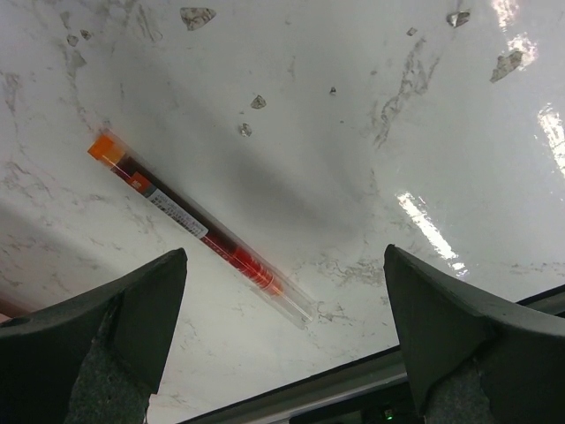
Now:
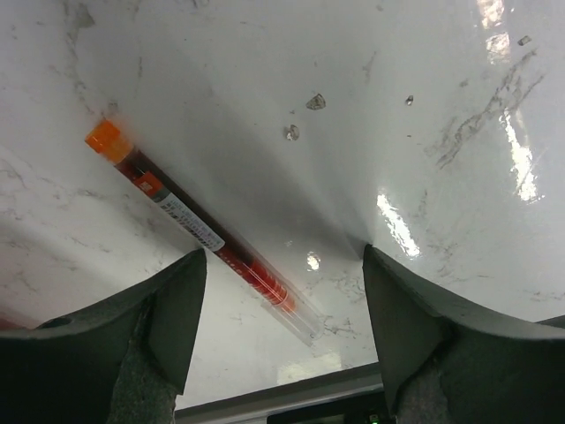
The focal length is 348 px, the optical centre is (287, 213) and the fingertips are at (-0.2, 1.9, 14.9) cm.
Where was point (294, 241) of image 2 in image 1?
[270, 227]
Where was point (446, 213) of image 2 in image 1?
[397, 189]
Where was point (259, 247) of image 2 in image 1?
[240, 234]
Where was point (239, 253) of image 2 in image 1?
[223, 240]
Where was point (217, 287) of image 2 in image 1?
[214, 278]
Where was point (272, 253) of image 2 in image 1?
[254, 239]
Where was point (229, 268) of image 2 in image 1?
[218, 255]
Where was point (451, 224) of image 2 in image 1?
[406, 200]
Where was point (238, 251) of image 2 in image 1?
[222, 238]
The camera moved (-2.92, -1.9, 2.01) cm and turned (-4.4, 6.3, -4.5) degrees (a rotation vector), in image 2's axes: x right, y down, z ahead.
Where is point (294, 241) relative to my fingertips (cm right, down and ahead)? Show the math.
Match in image 1: (270, 227)
Lens distortion: small
With the camera's turn undone = (270, 227) rotated by (4.4, -6.3, 4.5) degrees = (231, 197)
Shift in x = 231 − 294 = -63 px
Pixels from centre = 231 − 287 = -56 px
Depth = (focal length × move right − pixels from centre × move ahead) ÷ shift = (348 × (-2.92) − (-56) × 2.01) ÷ (-63) = (-1016.16 − (-112.56)) ÷ (-63) = -903.6 ÷ (-63) = 14.3 cm
Right of the camera = (x − centre x) × depth ÷ focal length = (294 − 287) × 14.3 ÷ 348 = 0.3 cm
Down from the camera = (y − centre y) × depth ÷ focal length = (241 − 213) × 14.3 ÷ 348 = 1.2 cm
From the fingertips = (right, down, depth) − fingertips = (0.3, 1.2, 14.3) − (-0.2, 1.9, 14.9) = (0.5, -0.7, -0.6) cm
If I closed now, would that point be between the fingertips? yes
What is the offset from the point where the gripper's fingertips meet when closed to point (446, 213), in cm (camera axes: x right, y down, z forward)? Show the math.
Match in image 1: (397, 189)
Lens distortion: small
With the camera's turn undone = (397, 189) rotated by (4.4, -6.3, 4.5) degrees = (359, 170)
Shift in x = 359 − 446 = -87 px
Pixels from centre = 359 − 287 = 72 px
Depth = (focal length × move right − pixels from centre × move ahead) ÷ shift = (348 × (-2.92) − 72 × 2.01) ÷ (-87) = (-1016.16 − 144.72) ÷ (-87) = -1160.88 ÷ (-87) = 13.3 cm
Right of the camera = (x − centre x) × depth ÷ focal length = (446 − 287) × 13.3 ÷ 348 = 6.1 cm
Down from the camera = (y − centre y) × depth ÷ focal length = (213 − 213) × 13.3 ÷ 348 = 0.0 cm
From the fingertips = (right, down, depth) − fingertips = (6.1, 0.0, 13.3) − (-0.2, 1.9, 14.9) = (6.3, -1.9, -1.6) cm
If I closed now, would that point be between the fingertips? no
